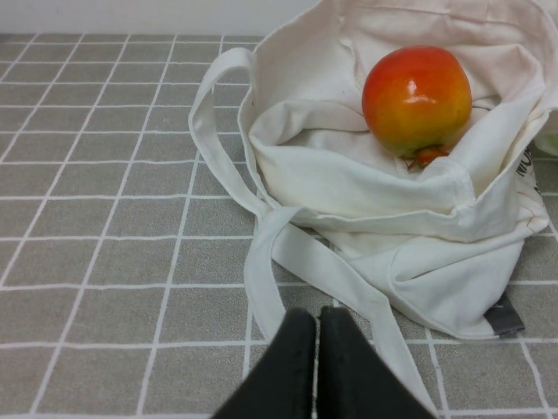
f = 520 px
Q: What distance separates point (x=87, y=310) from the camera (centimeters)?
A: 28.2 centimeters.
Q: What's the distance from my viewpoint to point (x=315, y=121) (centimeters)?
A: 37.1 centimeters.
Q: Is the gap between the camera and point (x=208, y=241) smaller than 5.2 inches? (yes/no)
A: No.
